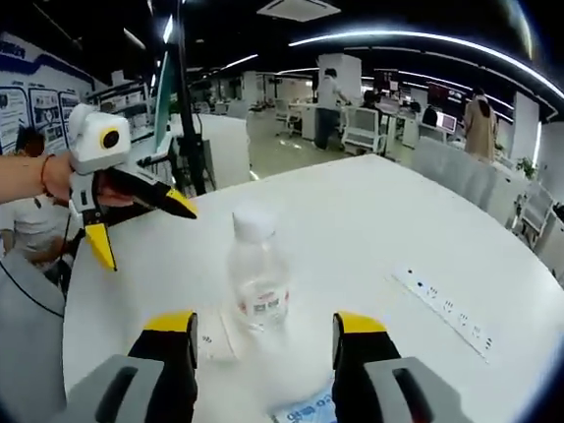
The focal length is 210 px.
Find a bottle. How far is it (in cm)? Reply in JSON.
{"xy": [256, 265], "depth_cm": 15.9}
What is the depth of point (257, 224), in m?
0.143
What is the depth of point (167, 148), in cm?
46.2
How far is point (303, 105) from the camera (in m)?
3.770
